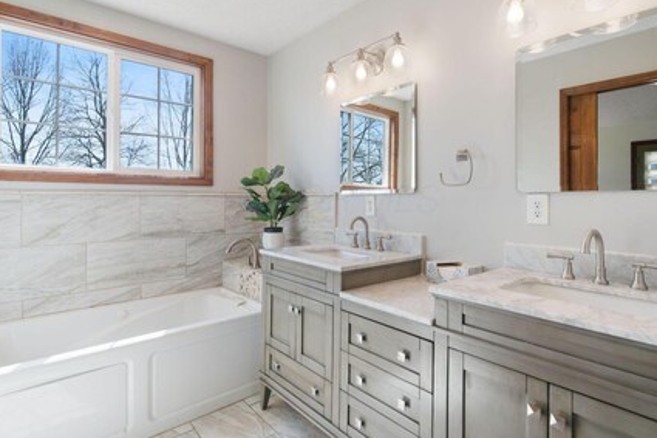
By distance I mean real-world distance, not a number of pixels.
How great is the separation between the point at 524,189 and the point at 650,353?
846mm

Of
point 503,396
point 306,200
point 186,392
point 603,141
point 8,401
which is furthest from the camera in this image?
point 306,200

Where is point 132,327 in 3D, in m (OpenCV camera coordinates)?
(-1.35, 0.74, 2.61)

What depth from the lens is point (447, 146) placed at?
1831 millimetres

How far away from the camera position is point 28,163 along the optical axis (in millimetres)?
2375

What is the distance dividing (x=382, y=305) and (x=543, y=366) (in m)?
0.59

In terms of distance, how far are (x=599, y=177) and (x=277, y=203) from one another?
2002mm

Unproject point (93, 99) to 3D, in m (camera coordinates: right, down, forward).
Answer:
(-1.65, -0.86, 2.57)

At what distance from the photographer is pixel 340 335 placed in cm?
164

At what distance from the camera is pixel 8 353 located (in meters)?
2.21

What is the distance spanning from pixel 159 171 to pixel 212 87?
808 millimetres

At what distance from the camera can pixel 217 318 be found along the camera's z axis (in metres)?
2.52

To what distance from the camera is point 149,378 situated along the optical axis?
203 centimetres

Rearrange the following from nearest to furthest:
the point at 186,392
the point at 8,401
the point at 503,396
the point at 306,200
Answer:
the point at 503,396
the point at 8,401
the point at 186,392
the point at 306,200

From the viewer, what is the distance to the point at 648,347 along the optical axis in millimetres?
811

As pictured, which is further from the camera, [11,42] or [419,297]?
[11,42]

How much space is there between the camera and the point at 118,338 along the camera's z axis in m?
2.57

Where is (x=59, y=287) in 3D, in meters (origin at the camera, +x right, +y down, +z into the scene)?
(-1.73, 0.43, 2.44)

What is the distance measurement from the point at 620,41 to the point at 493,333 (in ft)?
3.80

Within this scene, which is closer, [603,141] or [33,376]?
[603,141]

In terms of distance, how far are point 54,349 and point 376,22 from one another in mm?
2882

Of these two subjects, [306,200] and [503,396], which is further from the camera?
[306,200]

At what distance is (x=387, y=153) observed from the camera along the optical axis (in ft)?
7.11
